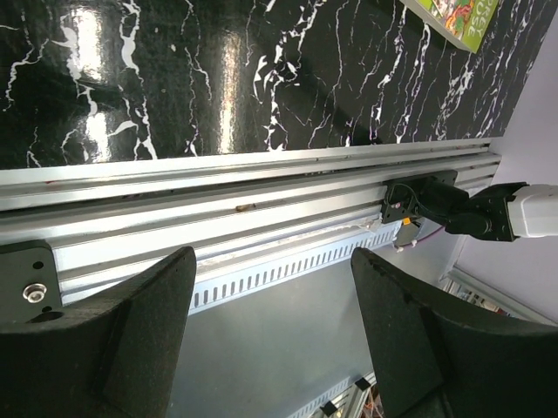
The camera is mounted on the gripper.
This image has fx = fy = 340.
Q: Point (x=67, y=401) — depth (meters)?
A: Approximately 0.06 m.
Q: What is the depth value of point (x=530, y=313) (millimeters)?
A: The depth is 706 mm.
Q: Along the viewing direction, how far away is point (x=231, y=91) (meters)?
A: Point (x=231, y=91) sits about 0.28 m away.
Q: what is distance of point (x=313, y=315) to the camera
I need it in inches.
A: Point (x=313, y=315) sits about 20 in away.
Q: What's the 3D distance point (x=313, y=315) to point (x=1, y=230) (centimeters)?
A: roughly 40 cm
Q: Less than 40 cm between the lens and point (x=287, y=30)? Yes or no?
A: yes
